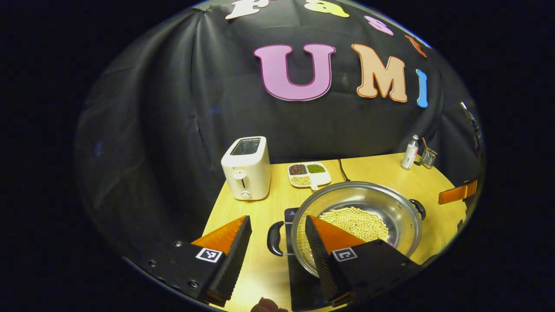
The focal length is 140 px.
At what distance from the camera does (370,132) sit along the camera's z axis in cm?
52.0

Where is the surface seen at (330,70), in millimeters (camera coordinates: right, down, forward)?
(196, -375, 391)

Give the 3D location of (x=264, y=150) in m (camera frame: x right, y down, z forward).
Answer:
(-0.042, -0.031, 0.435)

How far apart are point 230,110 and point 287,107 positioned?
0.231 m

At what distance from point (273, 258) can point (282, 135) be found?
0.495m

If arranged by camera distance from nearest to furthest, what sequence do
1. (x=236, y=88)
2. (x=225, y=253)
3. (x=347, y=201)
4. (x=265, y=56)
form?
(x=225, y=253) → (x=347, y=201) → (x=265, y=56) → (x=236, y=88)

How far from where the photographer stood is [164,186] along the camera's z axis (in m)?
0.397

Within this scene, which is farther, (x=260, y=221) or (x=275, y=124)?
(x=275, y=124)

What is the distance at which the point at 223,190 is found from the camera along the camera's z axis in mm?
462

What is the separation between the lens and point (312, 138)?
0.567 meters

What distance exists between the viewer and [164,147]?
397 millimetres

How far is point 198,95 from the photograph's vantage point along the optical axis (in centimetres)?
44.8

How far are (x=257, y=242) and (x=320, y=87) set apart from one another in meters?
0.596

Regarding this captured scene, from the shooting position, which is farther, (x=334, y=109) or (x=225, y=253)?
(x=334, y=109)

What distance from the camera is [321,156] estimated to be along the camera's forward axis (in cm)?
61.1

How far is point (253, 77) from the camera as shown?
44.2 cm

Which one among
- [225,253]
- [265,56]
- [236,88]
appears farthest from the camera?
[236,88]

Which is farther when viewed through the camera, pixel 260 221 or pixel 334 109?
pixel 334 109

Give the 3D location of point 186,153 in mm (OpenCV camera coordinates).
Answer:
(-391, -27, 497)

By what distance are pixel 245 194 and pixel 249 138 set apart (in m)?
0.241

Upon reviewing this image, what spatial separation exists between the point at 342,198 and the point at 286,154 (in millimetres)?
377

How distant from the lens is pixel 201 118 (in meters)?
0.493
